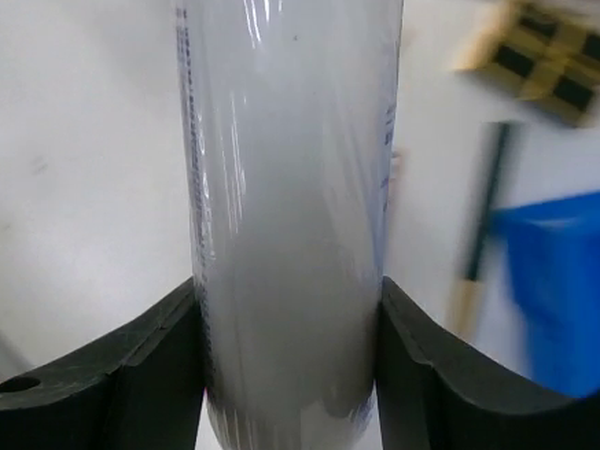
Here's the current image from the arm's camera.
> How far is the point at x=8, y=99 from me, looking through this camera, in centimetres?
About 29.7 cm.
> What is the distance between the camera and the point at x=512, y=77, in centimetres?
Roughly 28.5 cm from the viewpoint.
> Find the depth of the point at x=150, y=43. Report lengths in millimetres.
Maybe 296 mm.
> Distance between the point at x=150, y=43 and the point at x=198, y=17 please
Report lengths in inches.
The distance is about 8.7 in.
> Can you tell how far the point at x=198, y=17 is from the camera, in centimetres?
About 9.5 cm from the camera.
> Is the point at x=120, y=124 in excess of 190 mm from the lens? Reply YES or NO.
YES
